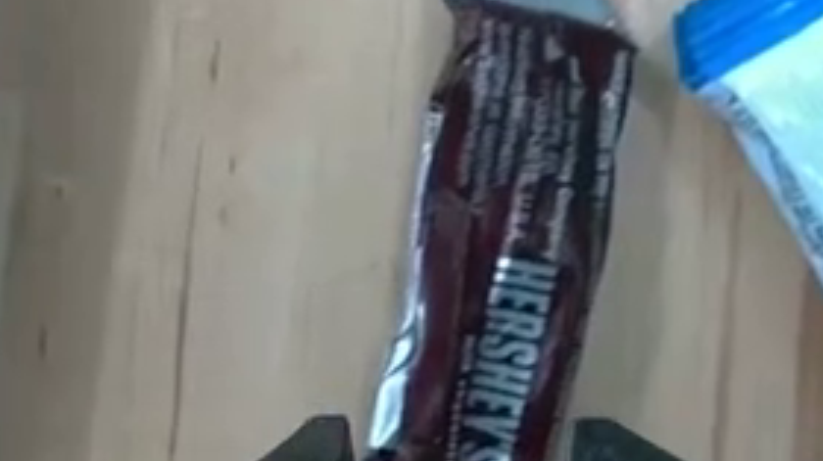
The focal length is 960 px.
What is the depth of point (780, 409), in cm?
14.5
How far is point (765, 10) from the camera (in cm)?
13.3
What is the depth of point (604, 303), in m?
0.14
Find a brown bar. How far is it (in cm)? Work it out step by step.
Position in the image: (501, 365)
Edges: (408, 239), (600, 271)
Apparent span = √((600 - 408)² + (271 - 239)²) = 195 px
True span ≈ 2.8 cm
Distance from the camera = focal length × true span / apparent span = 960 × 2.8 / 195 = 13.8 cm
